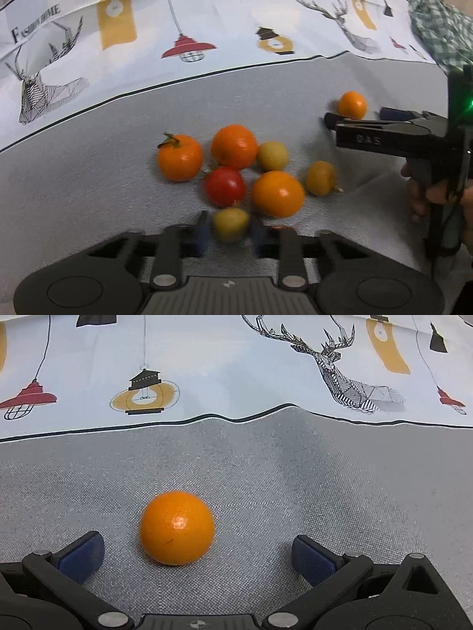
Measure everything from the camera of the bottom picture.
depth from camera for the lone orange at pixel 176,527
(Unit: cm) Maybe 13.2 cm.
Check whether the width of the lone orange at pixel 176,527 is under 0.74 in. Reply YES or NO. NO.
